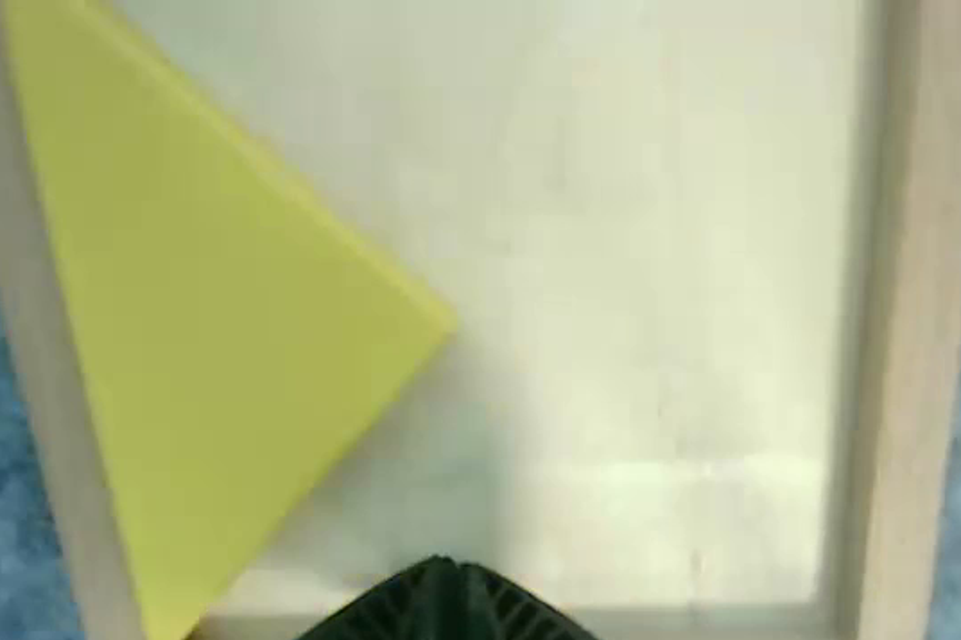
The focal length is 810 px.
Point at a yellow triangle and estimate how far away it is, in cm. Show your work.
Position in the image: (248, 336)
Edge pixels: (73, 332), (384, 258)
Size in pixels = √((384 − 73)² + (332 − 258)²) = 320 px
Real size ≈ 4.2 cm
Depth = focal length × real size / size in pixels = 810 × 4.2 / 320 = 10.6 cm
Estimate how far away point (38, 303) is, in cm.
11.1
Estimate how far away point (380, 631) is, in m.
0.103
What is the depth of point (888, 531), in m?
0.109
